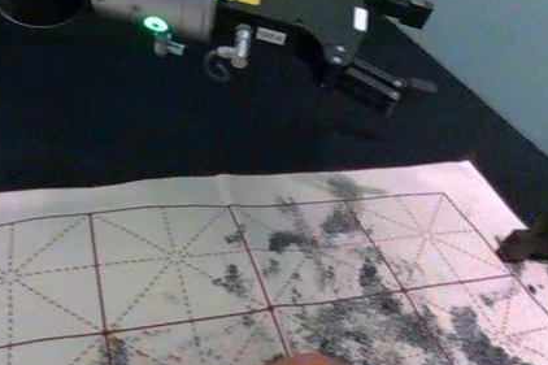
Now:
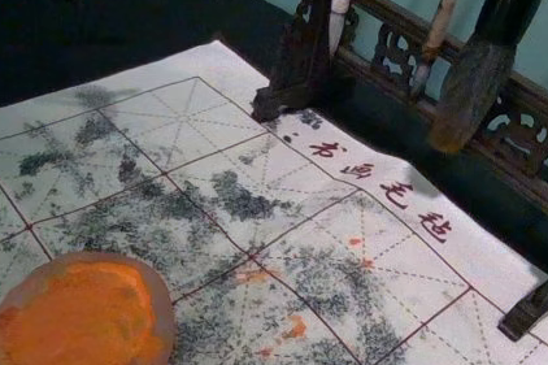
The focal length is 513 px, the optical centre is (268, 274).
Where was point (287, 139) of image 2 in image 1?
[532, 289]
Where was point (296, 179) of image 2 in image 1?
[540, 340]
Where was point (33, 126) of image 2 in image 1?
[284, 201]
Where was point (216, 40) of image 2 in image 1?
[466, 161]
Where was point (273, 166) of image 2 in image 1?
[515, 317]
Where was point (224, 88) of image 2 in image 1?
[469, 214]
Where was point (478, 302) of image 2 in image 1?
out of view
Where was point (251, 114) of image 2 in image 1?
[495, 251]
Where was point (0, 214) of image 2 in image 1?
[246, 286]
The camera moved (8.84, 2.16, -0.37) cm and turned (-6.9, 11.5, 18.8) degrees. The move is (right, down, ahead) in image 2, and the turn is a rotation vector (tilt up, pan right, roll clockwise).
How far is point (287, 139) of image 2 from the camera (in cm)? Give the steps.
In image 1: (532, 289)
Lens distortion: small
Without the rotation = (532, 289) rotated by (6.9, -11.5, -18.8) degrees = (398, 165)
Parallax in x = 398 - 287 = 111 px
Pixels from centre = 398 - 268 = 130 px
Depth = (focal length * move right - pixels from centre * move ahead) / parallax = (513 * 8.84 - 130 * (-0.37)) / 111 = (4534.92 - (-48.1)) / 111 = 4583.02 / 111 = 41.3 cm
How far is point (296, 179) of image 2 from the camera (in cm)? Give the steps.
In image 1: (540, 340)
Lens distortion: small
Without the rotation = (540, 340) rotated by (6.9, -11.5, -18.8) degrees = (417, 208)
Parallax in x = 417 - 296 = 121 px
Pixels from centre = 417 - 268 = 149 px
Depth = (focal length * move right - pixels from centre * move ahead) / parallax = (513 * 8.84 - 149 * (-0.37)) / 121 = (4534.92 - (-55.13)) / 121 = 4590.05 / 121 = 37.9 cm
